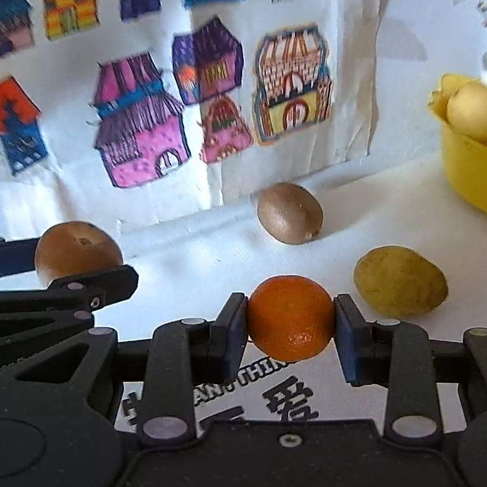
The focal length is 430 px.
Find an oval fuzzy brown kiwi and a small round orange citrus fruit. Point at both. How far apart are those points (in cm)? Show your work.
Oval fuzzy brown kiwi: pixel (289, 213), depth ≈ 37.9 cm
Small round orange citrus fruit: pixel (292, 317), depth ≈ 12.9 cm
Offset in the image plane ≈ 2.6 cm
Depth offset = 37.9 - 12.9 = 25.0 cm
Distance = √(offset in the image plane² + depth offset²) = √(2.6² + 25.0²) = 25.1 cm
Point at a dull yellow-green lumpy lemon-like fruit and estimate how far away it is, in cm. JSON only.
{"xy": [401, 282], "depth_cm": 29.7}
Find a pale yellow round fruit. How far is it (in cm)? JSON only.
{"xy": [478, 111], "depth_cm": 33.9}
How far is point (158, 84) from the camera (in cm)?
32.0
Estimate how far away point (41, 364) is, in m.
0.07
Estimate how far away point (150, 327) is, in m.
0.33
